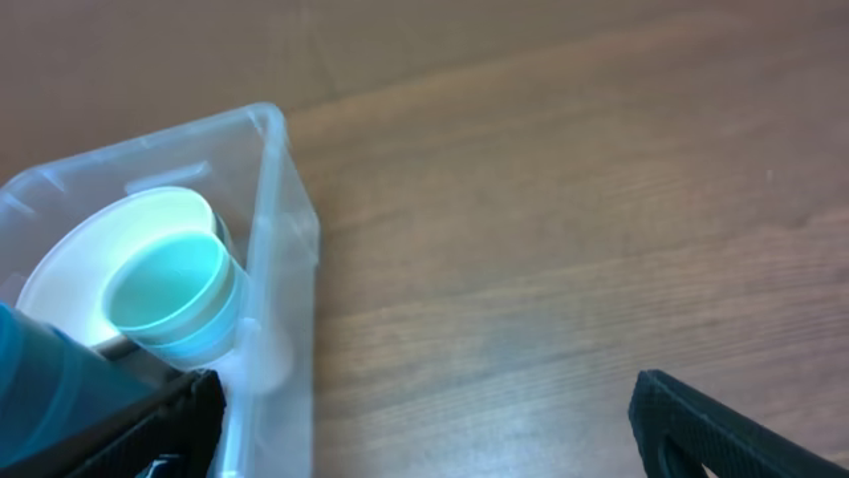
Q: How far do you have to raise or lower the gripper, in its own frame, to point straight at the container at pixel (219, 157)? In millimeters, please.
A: Down: 34mm
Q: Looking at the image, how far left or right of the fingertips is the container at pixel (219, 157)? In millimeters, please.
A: Left: 204mm
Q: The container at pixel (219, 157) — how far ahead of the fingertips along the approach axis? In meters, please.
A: Roughly 0.351m
